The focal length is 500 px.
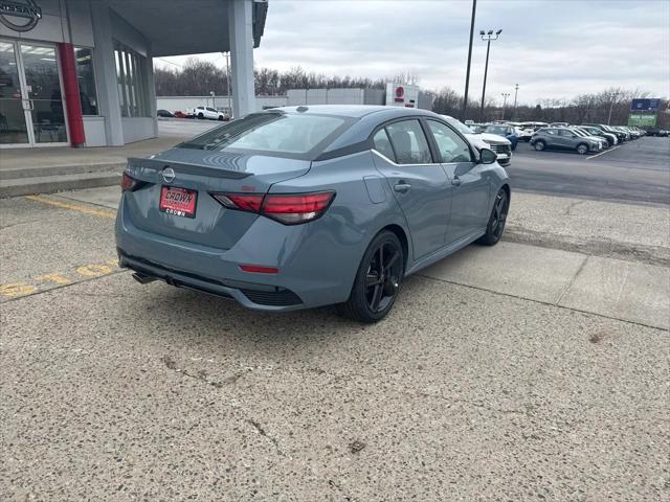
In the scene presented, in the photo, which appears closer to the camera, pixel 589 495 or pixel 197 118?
pixel 589 495

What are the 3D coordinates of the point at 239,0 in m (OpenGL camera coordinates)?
(-2.57, 6.72, -13.49)

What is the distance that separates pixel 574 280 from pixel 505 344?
1827mm

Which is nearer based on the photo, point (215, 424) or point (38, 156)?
point (215, 424)

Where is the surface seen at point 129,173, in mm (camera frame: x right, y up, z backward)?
(-1434, 544, -3508)

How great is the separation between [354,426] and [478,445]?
0.61 metres

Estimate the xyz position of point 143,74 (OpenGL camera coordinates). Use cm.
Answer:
(-753, 695, -1983)

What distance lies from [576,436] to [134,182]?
309 centimetres

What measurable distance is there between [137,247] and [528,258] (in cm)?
412

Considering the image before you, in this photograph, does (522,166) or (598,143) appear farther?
(598,143)

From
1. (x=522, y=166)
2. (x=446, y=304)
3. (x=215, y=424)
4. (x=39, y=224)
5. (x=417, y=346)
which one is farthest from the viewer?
(x=522, y=166)

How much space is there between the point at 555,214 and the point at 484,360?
230 inches

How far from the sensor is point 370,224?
330 cm

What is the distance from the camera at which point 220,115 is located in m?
61.1

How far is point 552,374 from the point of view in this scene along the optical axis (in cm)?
313

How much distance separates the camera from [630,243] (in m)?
6.52

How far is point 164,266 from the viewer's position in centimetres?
323

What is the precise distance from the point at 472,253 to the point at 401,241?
85.2 inches

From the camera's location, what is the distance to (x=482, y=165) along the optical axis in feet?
16.9

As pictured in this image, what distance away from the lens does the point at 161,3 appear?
13.7 m

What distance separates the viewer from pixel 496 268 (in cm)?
521

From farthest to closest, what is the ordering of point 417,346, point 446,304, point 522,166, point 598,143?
point 598,143 → point 522,166 → point 446,304 → point 417,346

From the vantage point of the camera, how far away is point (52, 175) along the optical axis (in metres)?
8.91
